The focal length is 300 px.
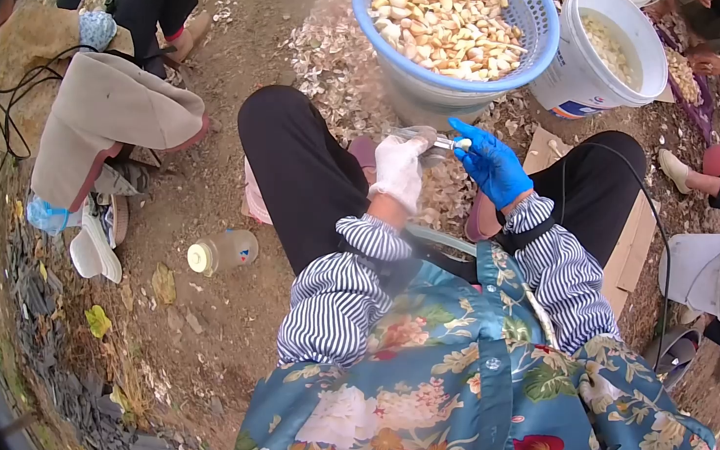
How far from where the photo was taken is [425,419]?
0.603ft

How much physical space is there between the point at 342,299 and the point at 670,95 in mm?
1411

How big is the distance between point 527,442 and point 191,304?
3.411 ft

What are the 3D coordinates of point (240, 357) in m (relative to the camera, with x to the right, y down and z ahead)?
(-0.413, 0.438, 0.885)

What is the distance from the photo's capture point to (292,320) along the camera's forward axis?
350 millimetres

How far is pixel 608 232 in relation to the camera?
366mm

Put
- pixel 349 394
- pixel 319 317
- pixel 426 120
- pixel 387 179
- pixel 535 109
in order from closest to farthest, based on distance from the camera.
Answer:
1. pixel 349 394
2. pixel 319 317
3. pixel 387 179
4. pixel 426 120
5. pixel 535 109

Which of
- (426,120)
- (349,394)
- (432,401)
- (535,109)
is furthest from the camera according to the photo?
(535,109)

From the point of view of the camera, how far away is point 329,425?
7.36 inches

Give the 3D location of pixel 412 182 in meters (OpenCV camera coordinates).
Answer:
(0.068, -0.055, 0.389)

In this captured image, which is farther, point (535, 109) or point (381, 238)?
point (535, 109)

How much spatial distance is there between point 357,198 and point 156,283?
0.90m

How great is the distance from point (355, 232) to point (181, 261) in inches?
31.90

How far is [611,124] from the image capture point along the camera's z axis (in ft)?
2.32

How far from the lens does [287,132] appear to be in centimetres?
39.2

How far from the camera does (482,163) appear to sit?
1.367 ft

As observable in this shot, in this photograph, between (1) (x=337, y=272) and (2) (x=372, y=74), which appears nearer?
(1) (x=337, y=272)

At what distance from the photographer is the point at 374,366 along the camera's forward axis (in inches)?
9.85

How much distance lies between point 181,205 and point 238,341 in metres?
0.48

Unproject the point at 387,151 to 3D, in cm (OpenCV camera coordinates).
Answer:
(3.5, -10.0, 40.0)

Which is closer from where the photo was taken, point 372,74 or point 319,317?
point 319,317

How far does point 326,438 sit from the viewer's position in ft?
0.57

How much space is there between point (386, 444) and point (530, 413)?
107 millimetres
